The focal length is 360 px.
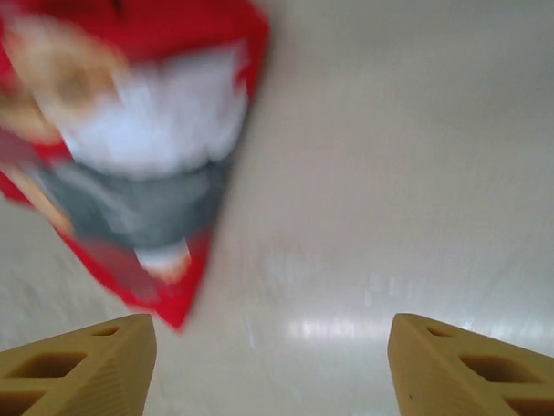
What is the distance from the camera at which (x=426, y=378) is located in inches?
2.95

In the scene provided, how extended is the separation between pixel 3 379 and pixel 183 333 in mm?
220

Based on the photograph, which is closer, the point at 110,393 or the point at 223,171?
the point at 110,393

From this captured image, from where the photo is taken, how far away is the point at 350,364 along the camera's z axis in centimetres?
21.0

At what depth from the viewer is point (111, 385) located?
7.2 centimetres

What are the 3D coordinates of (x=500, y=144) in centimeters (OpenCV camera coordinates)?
(9.6, -2.7, 15.5)

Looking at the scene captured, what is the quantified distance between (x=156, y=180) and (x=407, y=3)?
6.01 inches

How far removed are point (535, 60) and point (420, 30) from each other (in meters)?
0.047

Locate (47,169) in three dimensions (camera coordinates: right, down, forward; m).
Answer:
(-0.129, -0.022, 0.199)

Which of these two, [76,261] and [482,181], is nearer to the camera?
[482,181]

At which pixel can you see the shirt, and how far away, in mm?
(135,121), 181 mm

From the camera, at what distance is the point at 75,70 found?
0.170 metres

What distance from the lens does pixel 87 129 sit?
18.3cm

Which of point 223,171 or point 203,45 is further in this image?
point 223,171

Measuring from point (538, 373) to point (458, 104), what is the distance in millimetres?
125

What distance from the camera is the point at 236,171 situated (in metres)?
0.219

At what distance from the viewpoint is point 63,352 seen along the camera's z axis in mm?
72

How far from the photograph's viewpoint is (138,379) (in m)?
0.085
